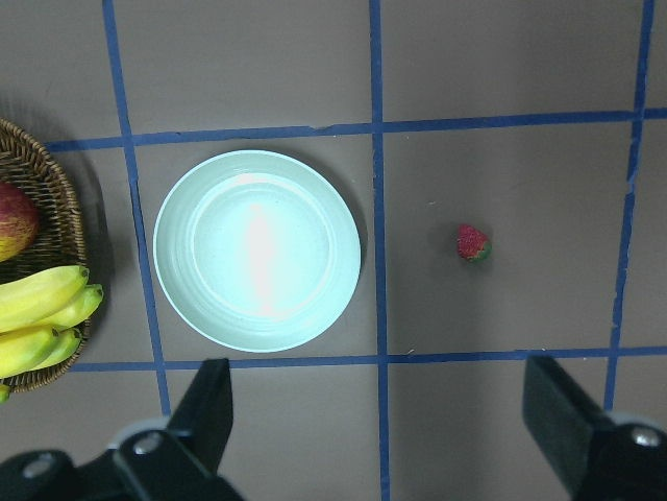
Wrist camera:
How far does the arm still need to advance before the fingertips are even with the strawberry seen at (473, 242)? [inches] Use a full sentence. The remaining forward travel before the fingers are even with the strawberry seen at (473, 242) is 11.7 inches.
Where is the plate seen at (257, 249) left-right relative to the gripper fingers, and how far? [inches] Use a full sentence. The side offset from the fingertips to the plate seen at (257, 249) works out to 4.0 inches left.
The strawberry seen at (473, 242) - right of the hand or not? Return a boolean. true
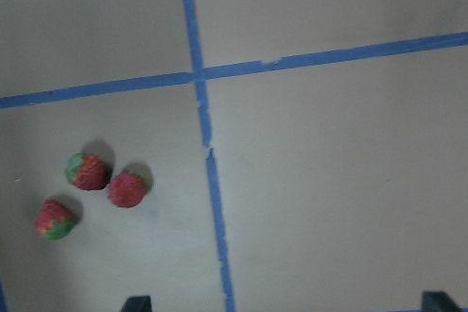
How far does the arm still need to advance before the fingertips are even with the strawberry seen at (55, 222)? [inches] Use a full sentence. The remaining forward travel before the fingers are even with the strawberry seen at (55, 222) is 9.0 inches.
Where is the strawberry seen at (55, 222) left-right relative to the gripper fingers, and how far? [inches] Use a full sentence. The side offset from the fingertips to the strawberry seen at (55, 222) works out to 7.4 inches left.
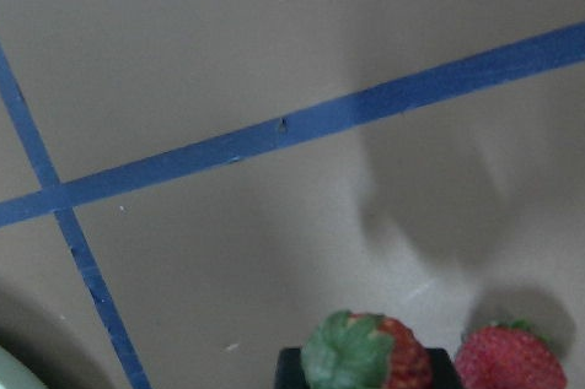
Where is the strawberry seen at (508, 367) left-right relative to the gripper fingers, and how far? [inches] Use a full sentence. The side offset from the fingertips to the strawberry seen at (508, 367) works out to 1.6 inches right.
